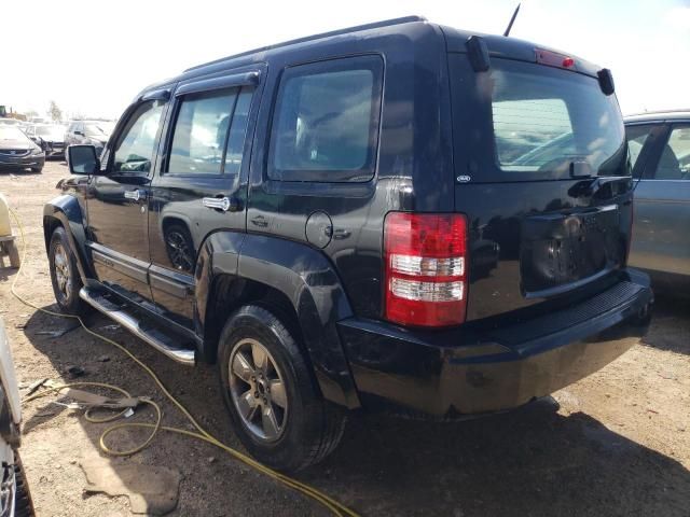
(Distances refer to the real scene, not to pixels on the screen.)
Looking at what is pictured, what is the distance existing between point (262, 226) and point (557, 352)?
4.56 ft

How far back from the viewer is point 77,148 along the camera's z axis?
13.4 ft

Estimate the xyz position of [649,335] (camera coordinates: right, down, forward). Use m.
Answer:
(2.53, 0.64, 4.50)

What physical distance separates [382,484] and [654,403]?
6.37 ft

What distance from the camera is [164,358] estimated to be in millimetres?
4113

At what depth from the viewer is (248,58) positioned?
2.86 m

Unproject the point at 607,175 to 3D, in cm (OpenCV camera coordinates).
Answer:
(132, -42, 272)

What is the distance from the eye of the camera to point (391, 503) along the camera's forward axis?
2521mm

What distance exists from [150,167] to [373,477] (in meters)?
2.33

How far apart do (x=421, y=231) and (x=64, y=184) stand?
4.00m

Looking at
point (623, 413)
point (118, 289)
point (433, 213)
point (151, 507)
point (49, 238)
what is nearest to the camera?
point (433, 213)

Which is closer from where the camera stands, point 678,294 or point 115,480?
point 115,480

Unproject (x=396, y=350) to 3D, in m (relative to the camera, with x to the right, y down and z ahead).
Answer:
(0.19, 0.35, 2.04)

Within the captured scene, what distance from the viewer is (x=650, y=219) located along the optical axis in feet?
15.0

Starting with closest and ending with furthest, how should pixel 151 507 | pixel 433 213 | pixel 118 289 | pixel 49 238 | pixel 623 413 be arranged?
pixel 433 213 < pixel 151 507 < pixel 623 413 < pixel 118 289 < pixel 49 238

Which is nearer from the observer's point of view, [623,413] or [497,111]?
[497,111]

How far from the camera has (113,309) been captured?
13.0 feet

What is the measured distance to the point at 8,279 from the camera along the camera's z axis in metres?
6.26

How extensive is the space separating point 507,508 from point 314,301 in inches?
51.8

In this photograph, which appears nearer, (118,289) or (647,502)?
(647,502)

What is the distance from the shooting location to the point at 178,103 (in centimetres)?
337

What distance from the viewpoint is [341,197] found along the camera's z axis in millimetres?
2182

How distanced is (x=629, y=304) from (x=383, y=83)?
1.61 meters
